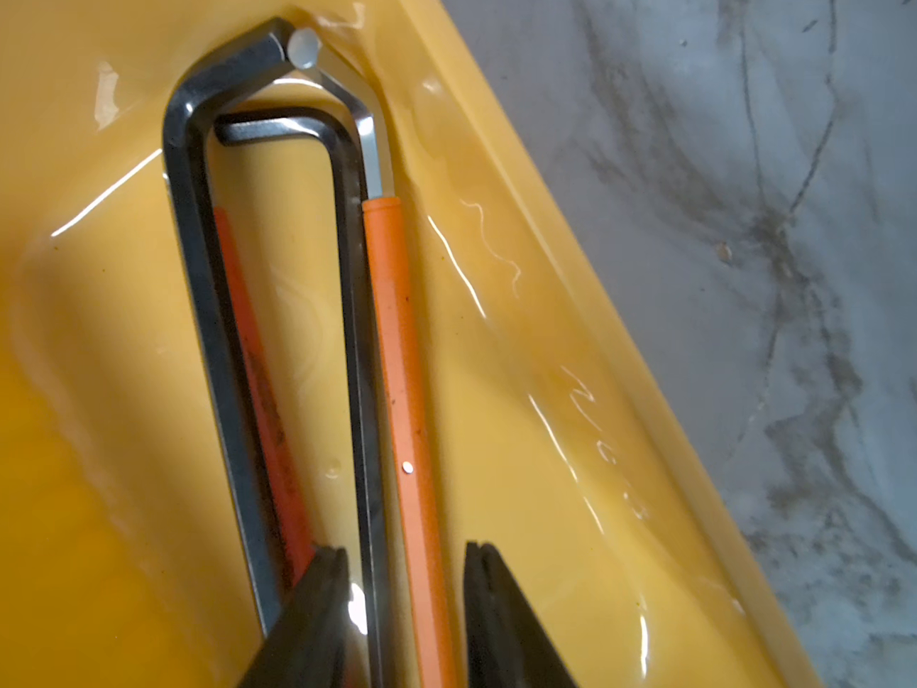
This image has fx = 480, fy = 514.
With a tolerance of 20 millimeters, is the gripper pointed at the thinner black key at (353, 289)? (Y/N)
N.

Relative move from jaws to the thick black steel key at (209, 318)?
Left 55 millimeters, then up 25 millimeters, then forward 51 millimeters.

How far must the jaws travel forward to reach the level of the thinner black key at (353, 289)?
Approximately 60 millimeters.

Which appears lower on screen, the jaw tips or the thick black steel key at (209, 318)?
The jaw tips.

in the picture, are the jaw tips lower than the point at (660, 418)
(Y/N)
Y.

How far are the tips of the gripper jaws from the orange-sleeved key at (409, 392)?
Approximately 48 millimeters.

